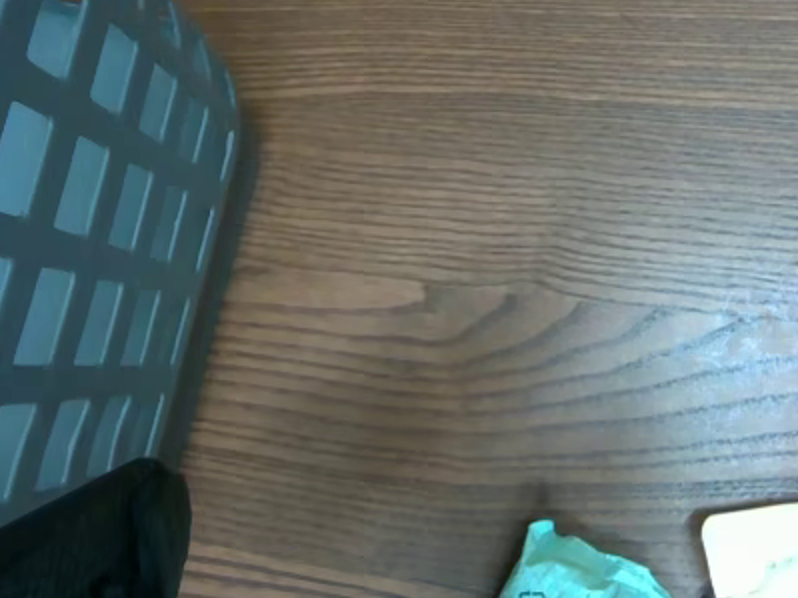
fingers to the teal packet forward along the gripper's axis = 8.8 cm
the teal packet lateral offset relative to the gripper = 3.0 cm right
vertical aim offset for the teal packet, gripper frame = 13.4 cm down
